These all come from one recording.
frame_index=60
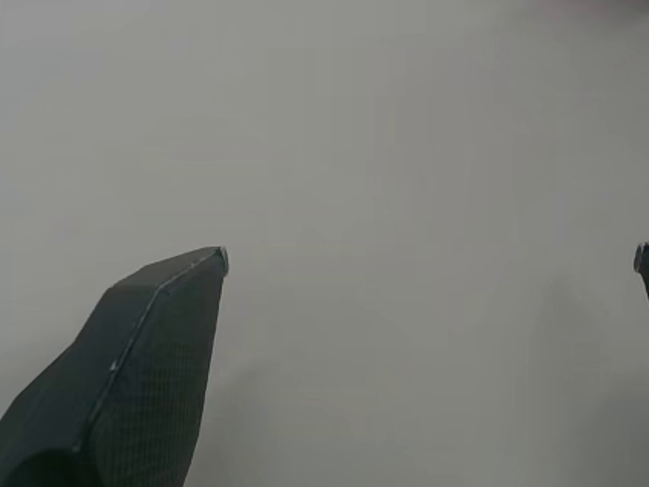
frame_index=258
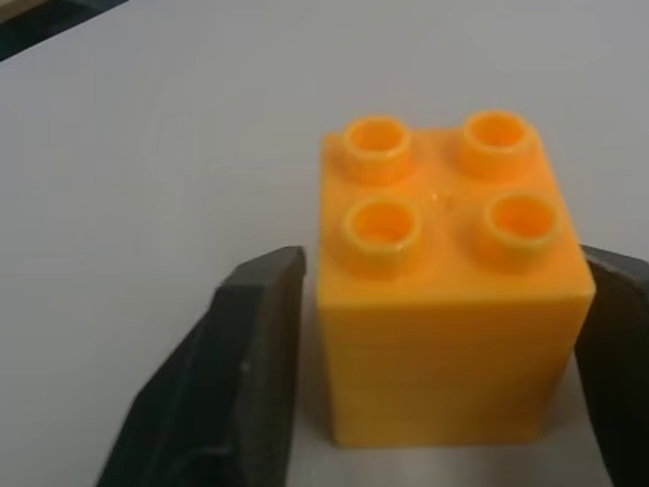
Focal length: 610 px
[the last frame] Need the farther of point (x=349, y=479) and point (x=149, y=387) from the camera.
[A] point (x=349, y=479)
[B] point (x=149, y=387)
A
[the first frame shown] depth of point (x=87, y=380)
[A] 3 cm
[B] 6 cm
B
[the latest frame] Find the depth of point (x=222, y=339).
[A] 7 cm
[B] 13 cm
A
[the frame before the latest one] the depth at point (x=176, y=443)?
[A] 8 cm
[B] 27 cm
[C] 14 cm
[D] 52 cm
A
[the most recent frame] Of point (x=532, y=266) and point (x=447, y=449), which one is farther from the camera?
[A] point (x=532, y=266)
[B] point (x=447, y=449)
B
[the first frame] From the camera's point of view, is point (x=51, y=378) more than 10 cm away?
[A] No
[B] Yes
A
